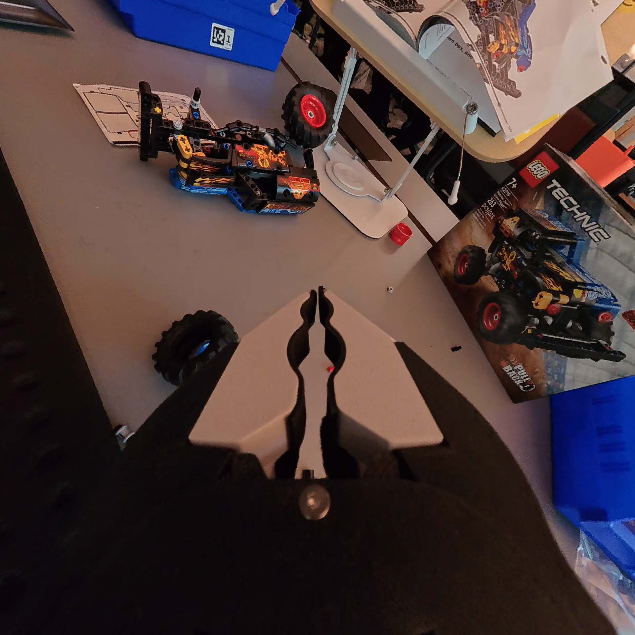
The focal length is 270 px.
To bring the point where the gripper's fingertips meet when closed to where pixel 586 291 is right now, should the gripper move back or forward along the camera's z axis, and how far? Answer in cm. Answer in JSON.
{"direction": "forward", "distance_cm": 13.4}

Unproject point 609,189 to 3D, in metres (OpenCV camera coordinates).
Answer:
(2.871, -1.264, 2.620)

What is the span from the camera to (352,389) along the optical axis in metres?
0.077

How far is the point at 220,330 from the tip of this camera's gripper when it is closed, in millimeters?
77

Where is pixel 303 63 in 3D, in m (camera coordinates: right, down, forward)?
(-0.036, -0.631, 0.661)

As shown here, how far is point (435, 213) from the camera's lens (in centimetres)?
55.5

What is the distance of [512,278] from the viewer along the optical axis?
0.346 metres

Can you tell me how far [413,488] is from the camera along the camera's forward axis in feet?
0.169

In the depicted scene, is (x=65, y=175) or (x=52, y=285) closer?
(x=52, y=285)

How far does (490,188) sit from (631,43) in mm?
1129

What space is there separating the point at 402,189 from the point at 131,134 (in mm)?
462

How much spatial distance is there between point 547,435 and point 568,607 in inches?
16.74

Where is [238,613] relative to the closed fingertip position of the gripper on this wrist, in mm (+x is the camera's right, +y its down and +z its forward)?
(-12, 57, -115)

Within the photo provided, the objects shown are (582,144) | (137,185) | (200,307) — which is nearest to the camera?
(200,307)

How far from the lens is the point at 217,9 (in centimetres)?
41.7

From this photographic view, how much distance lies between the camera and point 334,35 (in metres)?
2.159

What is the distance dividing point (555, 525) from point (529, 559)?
370 mm

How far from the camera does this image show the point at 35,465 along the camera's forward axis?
0.439 ft

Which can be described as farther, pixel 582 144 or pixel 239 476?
pixel 582 144

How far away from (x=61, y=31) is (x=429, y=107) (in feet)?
1.523

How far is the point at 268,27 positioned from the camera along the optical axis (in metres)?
0.476

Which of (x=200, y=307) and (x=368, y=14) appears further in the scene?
(x=368, y=14)

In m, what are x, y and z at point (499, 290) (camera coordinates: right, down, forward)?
(0.246, -0.036, 0.361)

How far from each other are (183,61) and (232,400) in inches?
22.97

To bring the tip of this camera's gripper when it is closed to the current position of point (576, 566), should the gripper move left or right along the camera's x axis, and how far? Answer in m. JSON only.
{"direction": "right", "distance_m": 0.246}

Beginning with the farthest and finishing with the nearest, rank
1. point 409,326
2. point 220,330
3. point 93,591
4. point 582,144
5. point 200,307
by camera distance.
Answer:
point 582,144 > point 409,326 > point 200,307 > point 220,330 > point 93,591

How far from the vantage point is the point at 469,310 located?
398 mm
